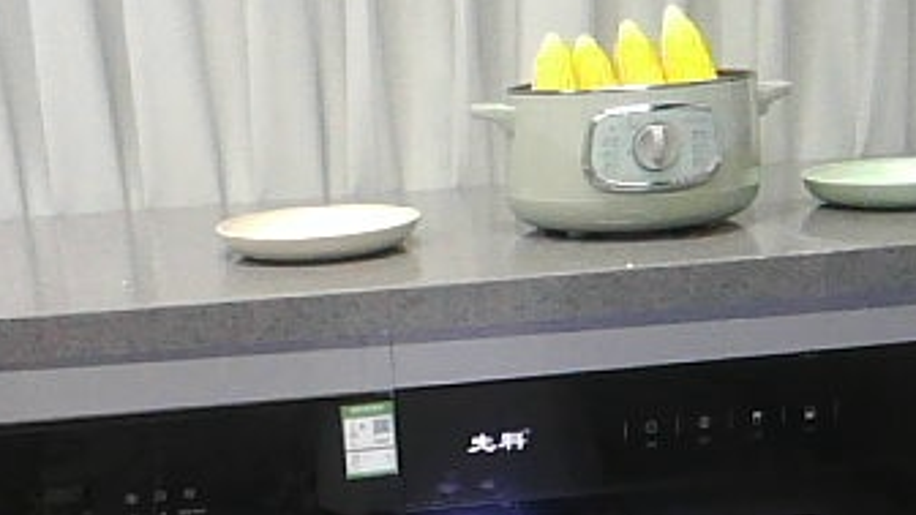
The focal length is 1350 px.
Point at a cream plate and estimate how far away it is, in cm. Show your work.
Position in the image: (317, 232)
Endpoints: (222, 241), (415, 227)
Apparent size = sqrt((415 - 222)^2 + (241 - 227)^2) = 194 px
Actual size ≈ 17.8 cm
Distance = focal length * actual size / apparent size = 1350 * 17.8 / 194 = 123.9 cm
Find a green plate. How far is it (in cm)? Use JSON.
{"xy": [906, 181], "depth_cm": 128.5}
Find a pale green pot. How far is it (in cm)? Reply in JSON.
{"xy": [633, 159], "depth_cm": 118.7}
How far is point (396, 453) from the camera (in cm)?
115.1
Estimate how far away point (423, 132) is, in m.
1.698
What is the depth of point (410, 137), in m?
1.702
